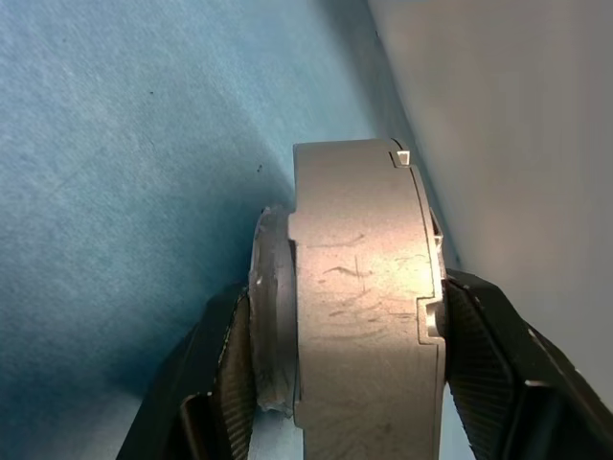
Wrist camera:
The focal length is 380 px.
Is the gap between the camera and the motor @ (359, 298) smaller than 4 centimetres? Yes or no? No.
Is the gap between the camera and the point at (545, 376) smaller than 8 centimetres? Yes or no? Yes.
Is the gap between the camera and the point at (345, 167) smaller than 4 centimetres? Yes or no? No.
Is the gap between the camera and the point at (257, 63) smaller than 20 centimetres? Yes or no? Yes.
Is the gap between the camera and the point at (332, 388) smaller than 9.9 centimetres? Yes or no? Yes.
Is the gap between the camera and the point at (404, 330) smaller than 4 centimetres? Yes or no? No.
